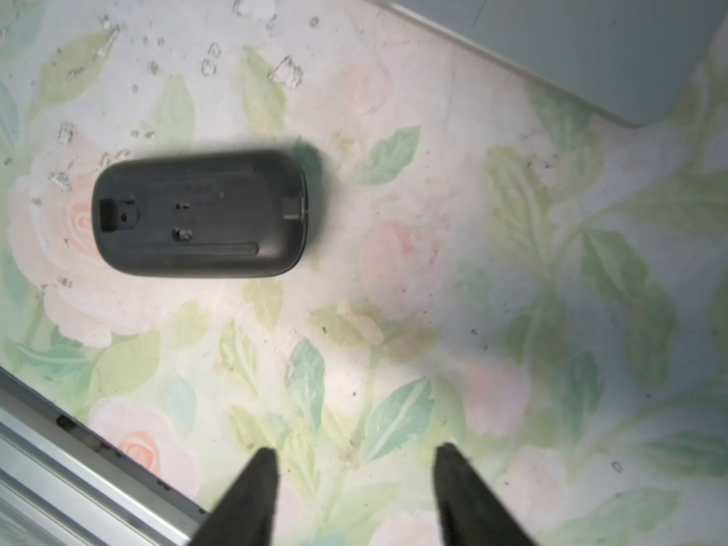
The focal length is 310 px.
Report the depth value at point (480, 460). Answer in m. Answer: I'd estimate 0.162 m.
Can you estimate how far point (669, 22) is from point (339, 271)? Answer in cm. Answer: That's roughly 17.1 cm.
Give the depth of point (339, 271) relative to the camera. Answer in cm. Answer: Point (339, 271) sits about 16.1 cm away.
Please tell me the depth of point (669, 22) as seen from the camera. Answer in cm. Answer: 13.7 cm or so.
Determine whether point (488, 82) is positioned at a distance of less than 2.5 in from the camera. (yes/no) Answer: no
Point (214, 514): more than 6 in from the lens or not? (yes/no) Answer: no
